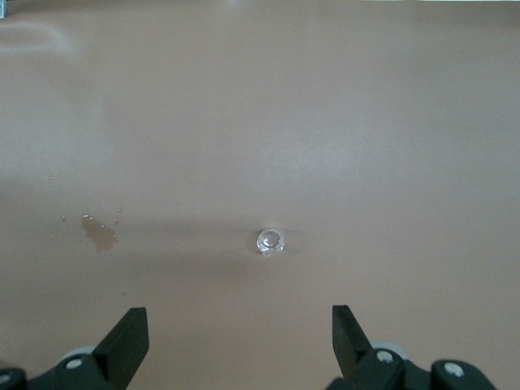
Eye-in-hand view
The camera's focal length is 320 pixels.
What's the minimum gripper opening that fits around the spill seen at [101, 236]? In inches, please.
Around 1.7 inches

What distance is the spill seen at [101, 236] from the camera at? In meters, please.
Around 0.661 meters

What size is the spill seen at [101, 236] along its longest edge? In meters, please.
Around 0.087 meters

